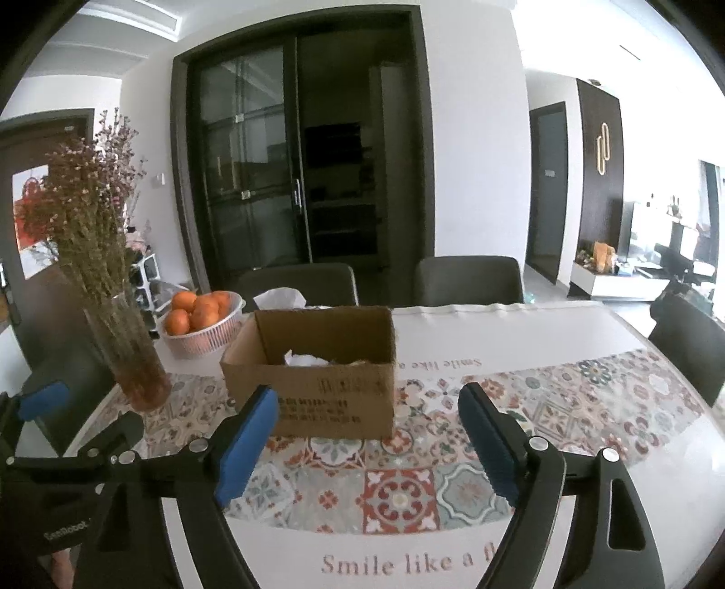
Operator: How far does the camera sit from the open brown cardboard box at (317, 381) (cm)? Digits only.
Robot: 33.3
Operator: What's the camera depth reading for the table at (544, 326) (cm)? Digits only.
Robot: 63.1
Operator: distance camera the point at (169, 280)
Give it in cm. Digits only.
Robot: 162.8
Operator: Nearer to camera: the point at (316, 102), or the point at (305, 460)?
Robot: point at (305, 460)
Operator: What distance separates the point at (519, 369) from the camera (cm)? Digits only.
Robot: 50.4
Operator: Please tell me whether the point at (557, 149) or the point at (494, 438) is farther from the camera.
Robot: point at (557, 149)
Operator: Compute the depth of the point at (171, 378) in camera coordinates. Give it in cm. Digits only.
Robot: 52.0
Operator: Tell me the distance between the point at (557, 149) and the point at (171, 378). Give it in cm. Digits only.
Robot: 355.7
